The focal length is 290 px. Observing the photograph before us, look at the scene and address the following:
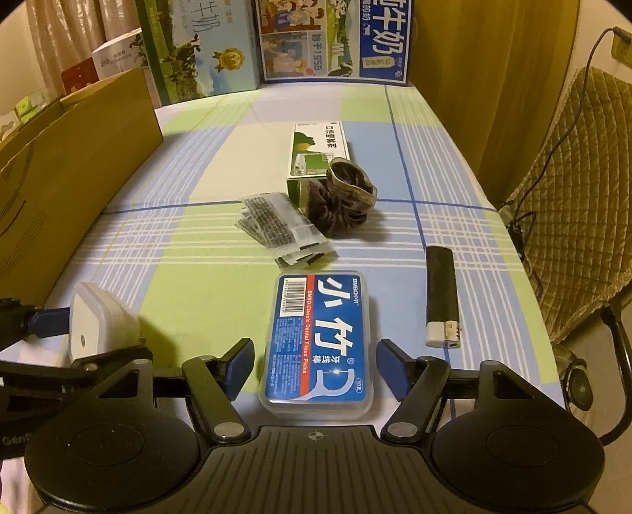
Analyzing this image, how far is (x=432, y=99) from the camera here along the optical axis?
22.37 inches

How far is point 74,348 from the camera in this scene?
0.464 feet

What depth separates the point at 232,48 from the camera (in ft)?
1.307

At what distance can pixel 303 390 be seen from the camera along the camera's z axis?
4.58 inches

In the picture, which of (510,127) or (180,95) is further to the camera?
(510,127)

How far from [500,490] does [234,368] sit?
0.097 metres

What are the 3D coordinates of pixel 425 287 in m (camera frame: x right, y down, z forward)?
(0.079, 0.010, 0.205)

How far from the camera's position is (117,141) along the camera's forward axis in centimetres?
27.7

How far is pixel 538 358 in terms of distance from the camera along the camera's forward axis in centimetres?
16.1

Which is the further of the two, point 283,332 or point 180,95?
point 180,95

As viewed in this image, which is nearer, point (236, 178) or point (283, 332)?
point (283, 332)

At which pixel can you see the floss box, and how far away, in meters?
(320, 340), 0.130 meters

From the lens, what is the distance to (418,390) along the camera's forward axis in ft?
0.245

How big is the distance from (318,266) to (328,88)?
1.326 ft

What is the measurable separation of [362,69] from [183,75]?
0.340 meters

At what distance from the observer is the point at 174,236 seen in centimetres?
24.9

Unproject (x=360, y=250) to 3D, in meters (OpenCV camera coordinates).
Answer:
(0.034, -0.018, 0.228)

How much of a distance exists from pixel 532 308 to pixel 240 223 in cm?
25.2
